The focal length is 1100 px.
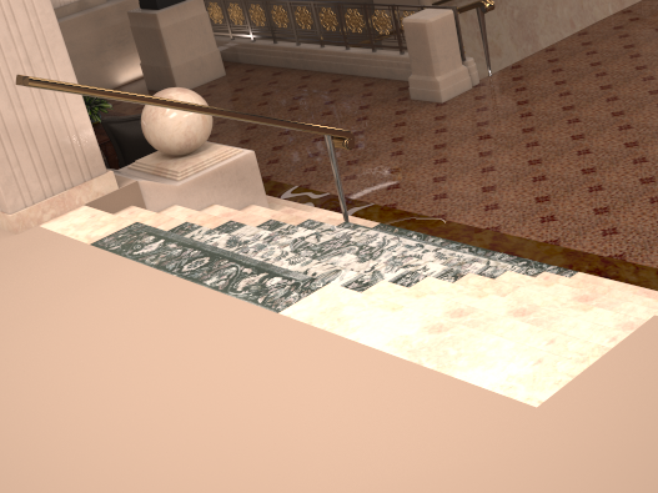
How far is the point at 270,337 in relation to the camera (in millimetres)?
4964

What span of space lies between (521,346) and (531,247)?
10.2 ft

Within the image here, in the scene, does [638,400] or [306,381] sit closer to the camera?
[638,400]

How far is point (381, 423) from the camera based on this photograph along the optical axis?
4.13 metres

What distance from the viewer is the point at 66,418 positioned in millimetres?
4705

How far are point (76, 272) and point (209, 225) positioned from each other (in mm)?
1183

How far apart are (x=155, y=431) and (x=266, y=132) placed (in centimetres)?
688

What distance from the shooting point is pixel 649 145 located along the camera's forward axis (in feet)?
28.3

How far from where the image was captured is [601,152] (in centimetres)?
871

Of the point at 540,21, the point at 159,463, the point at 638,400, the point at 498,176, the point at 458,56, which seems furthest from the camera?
the point at 540,21

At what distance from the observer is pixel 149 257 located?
20.1 feet

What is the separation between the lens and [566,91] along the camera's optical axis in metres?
10.3

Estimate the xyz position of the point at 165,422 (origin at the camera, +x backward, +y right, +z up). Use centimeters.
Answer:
(-450, -66, -72)

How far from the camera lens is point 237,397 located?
4547 mm

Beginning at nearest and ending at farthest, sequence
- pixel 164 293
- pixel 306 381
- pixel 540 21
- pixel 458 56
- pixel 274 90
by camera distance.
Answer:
pixel 306 381 < pixel 164 293 < pixel 458 56 < pixel 274 90 < pixel 540 21

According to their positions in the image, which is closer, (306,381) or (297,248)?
(306,381)

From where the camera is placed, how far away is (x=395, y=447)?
3.97 meters

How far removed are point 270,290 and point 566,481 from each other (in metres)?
2.20

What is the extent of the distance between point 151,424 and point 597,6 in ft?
38.3

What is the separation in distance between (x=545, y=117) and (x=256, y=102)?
3632 millimetres

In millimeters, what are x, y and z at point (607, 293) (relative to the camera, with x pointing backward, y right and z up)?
(-6014, 1546, -263)

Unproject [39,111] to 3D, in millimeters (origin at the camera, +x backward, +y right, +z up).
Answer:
(-6921, -1769, 823)
